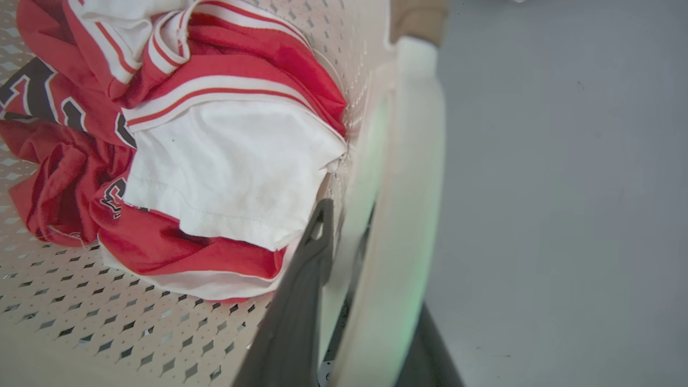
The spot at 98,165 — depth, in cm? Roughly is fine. 18
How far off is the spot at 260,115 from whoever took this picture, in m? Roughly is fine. 0.16
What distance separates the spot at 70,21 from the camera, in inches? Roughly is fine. 6
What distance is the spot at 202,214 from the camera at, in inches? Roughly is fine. 7
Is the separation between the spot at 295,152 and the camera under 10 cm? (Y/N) N
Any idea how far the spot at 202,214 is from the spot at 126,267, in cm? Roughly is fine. 8
